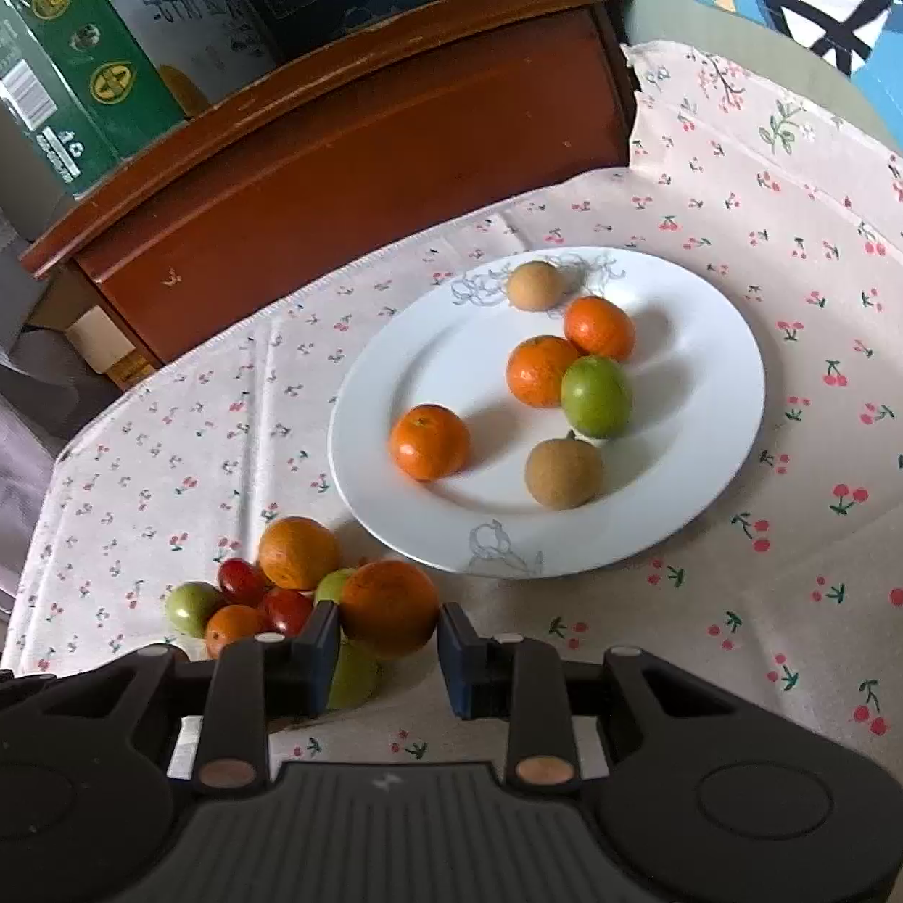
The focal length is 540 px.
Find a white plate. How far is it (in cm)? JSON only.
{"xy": [703, 450], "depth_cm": 17.7}
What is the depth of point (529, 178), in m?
0.346
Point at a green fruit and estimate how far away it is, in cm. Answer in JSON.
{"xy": [598, 395], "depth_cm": 19.0}
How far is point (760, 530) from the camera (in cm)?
15.8
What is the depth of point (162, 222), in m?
0.341
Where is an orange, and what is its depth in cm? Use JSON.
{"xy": [388, 604], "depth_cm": 13.8}
